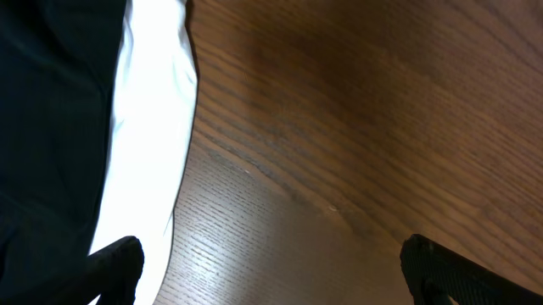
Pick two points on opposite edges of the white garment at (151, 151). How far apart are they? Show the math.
True size ≈ 5.8 cm
Edge pixels: (110, 145), (185, 156)
Size in the image = √((185 - 110)² + (156 - 145)²) = 76 px
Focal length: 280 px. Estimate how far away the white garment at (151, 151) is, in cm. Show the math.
Distance from the camera = focal length × true size / size in the image = 280 × 5.8 / 76 = 21.4 cm
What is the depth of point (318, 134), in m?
0.228
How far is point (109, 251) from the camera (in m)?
0.077
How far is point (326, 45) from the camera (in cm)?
22.0
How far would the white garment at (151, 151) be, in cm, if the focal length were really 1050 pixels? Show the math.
Distance from the camera = focal length × true size / size in the image = 1050 × 5.8 / 76 = 80.1 cm
